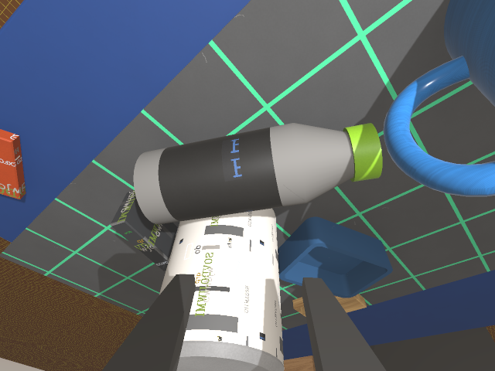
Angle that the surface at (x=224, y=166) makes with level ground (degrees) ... 50°
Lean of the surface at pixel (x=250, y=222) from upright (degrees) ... 0°
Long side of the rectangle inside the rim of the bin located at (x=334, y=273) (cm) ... 7.0 cm
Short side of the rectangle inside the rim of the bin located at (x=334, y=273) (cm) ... 5.1 cm
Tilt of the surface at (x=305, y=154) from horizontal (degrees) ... 52°
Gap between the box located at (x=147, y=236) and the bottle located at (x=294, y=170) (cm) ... 2.5 cm
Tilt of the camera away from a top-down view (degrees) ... 42°
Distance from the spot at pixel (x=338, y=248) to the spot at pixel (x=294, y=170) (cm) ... 9.8 cm
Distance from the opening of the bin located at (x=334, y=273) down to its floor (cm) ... 2.1 cm
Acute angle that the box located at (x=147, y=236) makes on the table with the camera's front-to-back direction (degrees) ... 27°
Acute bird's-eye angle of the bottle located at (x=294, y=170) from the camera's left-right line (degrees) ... 14°
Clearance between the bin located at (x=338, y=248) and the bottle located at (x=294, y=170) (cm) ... 5.1 cm
